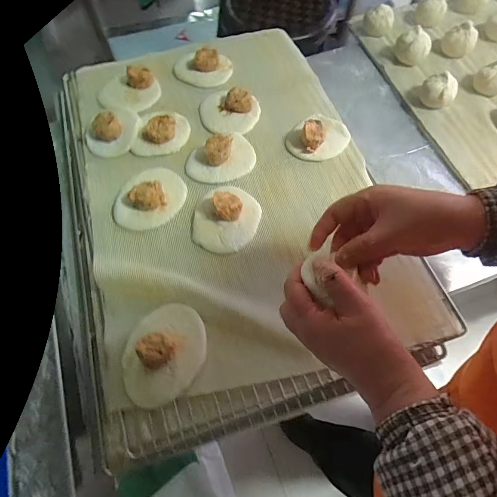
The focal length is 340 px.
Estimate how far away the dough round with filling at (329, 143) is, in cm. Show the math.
Endpoints: (285, 138), (351, 138)
Actual span ≈ 9.7 cm
Apparent span = 351 − 285 = 66 px
Depth = focal length × actual span ÷ apparent span = 340 × 9.7 ÷ 66 = 50.0 cm
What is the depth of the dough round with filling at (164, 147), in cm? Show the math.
Endpoints: (137, 134), (190, 134)
Actual span ≈ 7.9 cm
Apparent span = 190 − 137 = 53 px
Depth = focal length × actual span ÷ apparent span = 340 × 7.9 ÷ 53 = 50.7 cm
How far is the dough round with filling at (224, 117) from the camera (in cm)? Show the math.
Endpoints: (198, 111), (261, 111)
Actual span ≈ 9.6 cm
Apparent span = 261 − 198 = 63 px
Depth = focal length × actual span ÷ apparent span = 340 × 9.6 ÷ 63 = 51.8 cm
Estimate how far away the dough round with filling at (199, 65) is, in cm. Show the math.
Endpoints: (173, 67), (233, 67)
Actual span ≈ 10.1 cm
Apparent span = 233 − 173 = 60 px
Depth = focal length × actual span ÷ apparent span = 340 × 10.1 ÷ 60 = 57.2 cm
